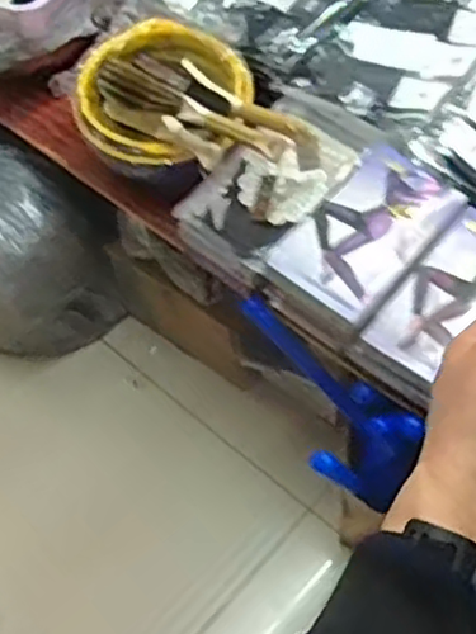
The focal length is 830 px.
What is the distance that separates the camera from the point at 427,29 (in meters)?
1.400

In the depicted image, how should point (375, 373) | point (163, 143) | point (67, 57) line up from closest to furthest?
1. point (375, 373)
2. point (163, 143)
3. point (67, 57)

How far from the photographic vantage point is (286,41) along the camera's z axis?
1.392m

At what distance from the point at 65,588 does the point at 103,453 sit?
0.293 m

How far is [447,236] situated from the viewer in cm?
118.3

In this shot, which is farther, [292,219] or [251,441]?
[251,441]

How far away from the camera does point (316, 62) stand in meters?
1.407

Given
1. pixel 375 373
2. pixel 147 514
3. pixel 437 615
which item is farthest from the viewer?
pixel 147 514

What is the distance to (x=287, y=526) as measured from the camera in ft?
5.250

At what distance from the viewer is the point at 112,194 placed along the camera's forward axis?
1.419m

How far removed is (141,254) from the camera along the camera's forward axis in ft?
5.180

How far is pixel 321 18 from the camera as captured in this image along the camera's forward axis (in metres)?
1.443

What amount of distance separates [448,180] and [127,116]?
0.518 metres

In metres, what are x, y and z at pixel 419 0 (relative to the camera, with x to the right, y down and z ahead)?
(0.307, -0.530, 1.443)

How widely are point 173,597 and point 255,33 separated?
105.0 cm

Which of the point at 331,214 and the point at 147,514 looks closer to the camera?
the point at 331,214

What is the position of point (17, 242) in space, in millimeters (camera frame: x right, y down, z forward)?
(-416, -136, 1599)

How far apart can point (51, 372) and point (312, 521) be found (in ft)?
2.217

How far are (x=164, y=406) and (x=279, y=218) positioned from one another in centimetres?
64.3

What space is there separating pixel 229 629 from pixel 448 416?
124.1 centimetres

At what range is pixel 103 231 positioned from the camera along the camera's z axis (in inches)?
65.68

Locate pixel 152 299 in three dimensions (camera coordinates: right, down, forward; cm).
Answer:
(-17.5, -3.2, 173.0)
